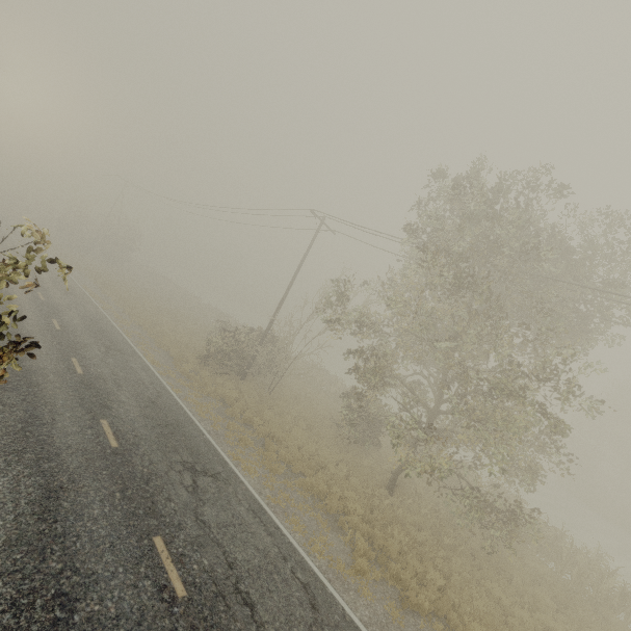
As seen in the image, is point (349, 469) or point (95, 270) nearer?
point (349, 469)

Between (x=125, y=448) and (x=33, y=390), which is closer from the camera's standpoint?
(x=125, y=448)

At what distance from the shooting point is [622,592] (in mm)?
13269

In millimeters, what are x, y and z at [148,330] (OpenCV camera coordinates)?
(-11738, 1072, 23579)

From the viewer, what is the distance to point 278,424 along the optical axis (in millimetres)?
17449

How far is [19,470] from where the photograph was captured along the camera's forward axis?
7648 millimetres

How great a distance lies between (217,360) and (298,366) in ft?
39.9

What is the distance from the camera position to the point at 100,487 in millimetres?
8112

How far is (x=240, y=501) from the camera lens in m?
9.94

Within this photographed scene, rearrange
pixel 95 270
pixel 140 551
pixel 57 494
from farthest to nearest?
pixel 95 270, pixel 57 494, pixel 140 551

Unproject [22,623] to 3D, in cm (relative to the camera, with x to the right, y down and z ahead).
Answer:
(-441, 465, 503)

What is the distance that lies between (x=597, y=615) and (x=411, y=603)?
969 centimetres

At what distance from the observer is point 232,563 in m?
7.59

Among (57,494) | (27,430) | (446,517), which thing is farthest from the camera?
(446,517)

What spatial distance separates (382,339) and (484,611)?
411 inches

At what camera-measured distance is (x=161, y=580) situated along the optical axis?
21.3ft

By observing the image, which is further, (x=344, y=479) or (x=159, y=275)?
(x=159, y=275)

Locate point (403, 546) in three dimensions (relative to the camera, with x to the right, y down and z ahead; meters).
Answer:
(3.05, 7.96, 11.29)
